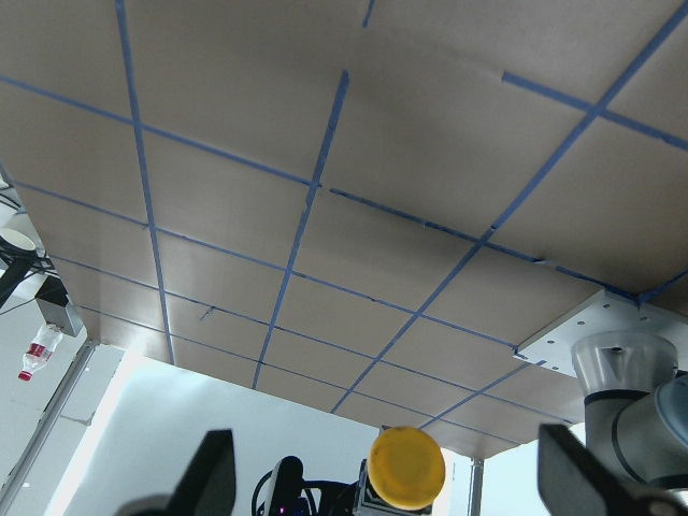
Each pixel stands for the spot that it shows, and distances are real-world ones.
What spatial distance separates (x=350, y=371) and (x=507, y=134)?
76.0 cm

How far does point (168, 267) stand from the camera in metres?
0.931

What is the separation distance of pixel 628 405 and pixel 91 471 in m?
2.029

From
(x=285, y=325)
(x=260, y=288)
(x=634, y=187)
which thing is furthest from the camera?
(x=285, y=325)

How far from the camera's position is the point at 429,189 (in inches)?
24.28

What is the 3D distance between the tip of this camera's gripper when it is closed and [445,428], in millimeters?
1273

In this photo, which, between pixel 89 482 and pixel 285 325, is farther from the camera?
pixel 89 482

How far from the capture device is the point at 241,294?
3.138 ft

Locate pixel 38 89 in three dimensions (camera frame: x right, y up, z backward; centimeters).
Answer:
(-37.8, 20.9, -61.2)

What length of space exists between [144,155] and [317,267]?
310 mm

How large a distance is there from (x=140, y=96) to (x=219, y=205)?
196 millimetres

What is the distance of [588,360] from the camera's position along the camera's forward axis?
0.777 m

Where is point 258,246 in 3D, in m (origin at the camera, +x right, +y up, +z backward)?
(-0.140, 0.021, -0.808)

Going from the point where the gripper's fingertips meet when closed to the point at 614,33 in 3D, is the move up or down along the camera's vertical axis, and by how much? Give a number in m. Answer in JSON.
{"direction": "up", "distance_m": 0.248}

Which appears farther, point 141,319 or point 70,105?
point 141,319

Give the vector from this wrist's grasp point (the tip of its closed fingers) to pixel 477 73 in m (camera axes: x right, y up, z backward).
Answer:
(0.114, 0.235, -0.314)

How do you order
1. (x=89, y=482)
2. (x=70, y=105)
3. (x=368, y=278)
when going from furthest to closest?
(x=89, y=482) > (x=368, y=278) > (x=70, y=105)

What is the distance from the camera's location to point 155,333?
1226 millimetres

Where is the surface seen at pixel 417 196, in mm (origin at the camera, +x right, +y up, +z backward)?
(91, 80, -630)

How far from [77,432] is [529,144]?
2.104 meters

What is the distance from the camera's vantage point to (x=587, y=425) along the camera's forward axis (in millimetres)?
747

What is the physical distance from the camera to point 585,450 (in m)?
0.126

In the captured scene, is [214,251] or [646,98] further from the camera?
[214,251]

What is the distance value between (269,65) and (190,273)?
51.8 centimetres

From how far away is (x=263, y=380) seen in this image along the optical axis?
1340mm

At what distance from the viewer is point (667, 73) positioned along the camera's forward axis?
17.10 inches

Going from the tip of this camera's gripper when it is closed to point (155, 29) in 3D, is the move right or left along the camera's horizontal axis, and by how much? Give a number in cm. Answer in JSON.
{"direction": "left", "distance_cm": 20.6}
